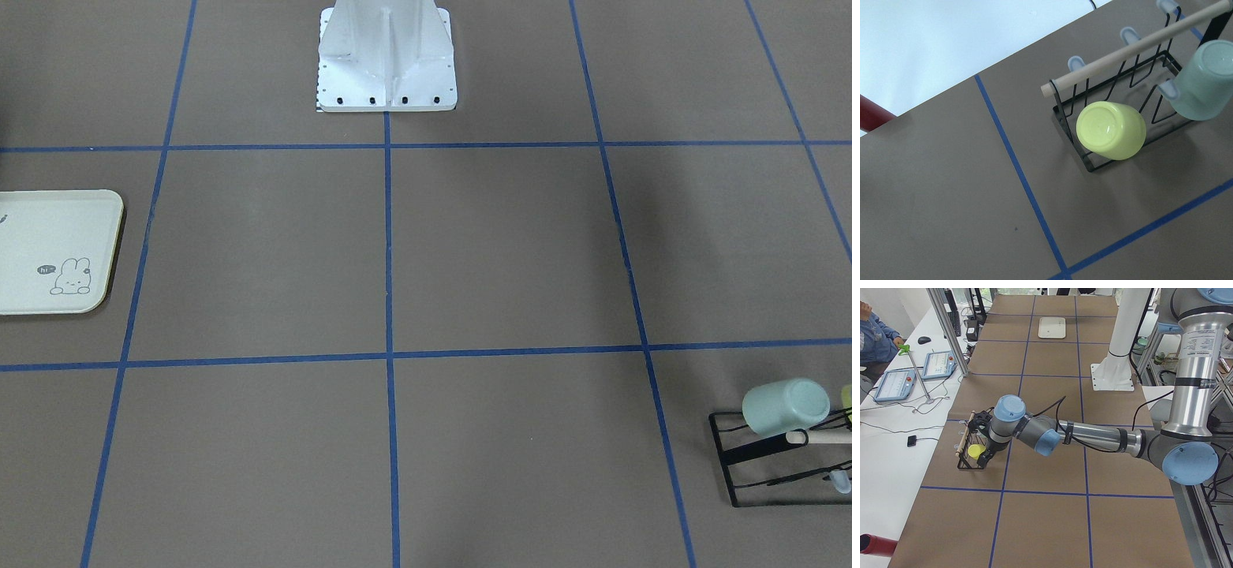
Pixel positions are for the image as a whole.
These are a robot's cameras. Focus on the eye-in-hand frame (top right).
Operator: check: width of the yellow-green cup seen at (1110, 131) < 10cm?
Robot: yes
